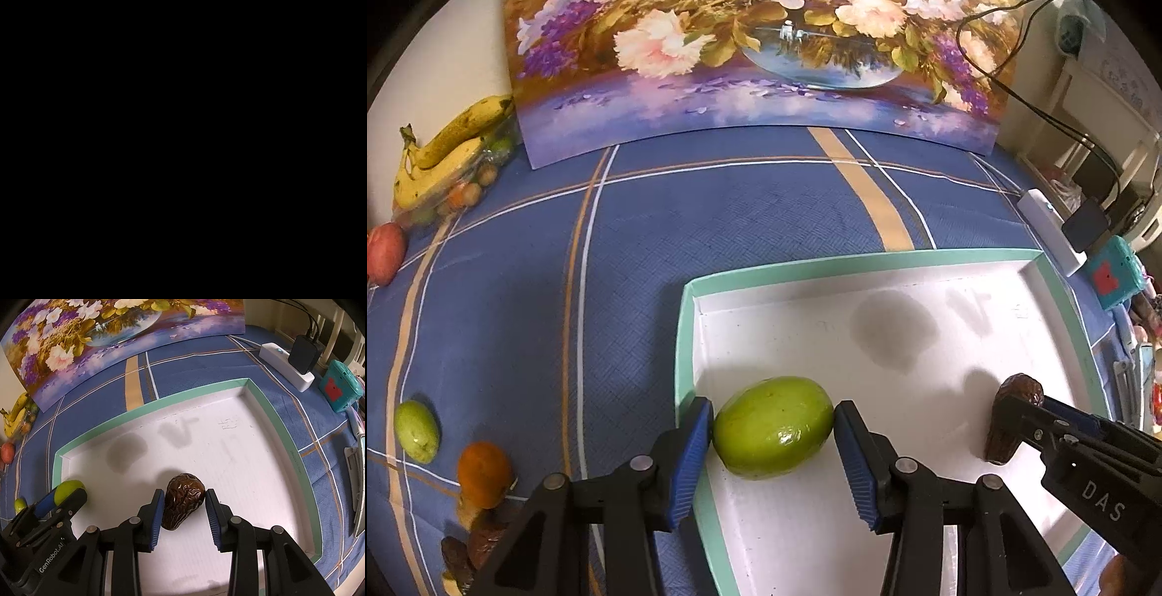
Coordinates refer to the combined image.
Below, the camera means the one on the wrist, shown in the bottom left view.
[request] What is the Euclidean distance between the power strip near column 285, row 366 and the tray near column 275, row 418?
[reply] I get 14.5 centimeters.
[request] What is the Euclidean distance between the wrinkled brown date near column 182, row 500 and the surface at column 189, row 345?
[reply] I get 28.7 centimeters.
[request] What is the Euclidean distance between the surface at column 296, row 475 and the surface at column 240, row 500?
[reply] I get 6.9 centimeters.
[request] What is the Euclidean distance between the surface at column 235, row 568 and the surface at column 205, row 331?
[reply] I get 37.6 centimeters.
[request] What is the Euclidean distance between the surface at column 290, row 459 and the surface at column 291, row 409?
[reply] I get 9.1 centimeters.
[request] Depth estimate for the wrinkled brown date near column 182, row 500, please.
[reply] The camera is 10.9 centimeters from the wrinkled brown date near column 182, row 500.
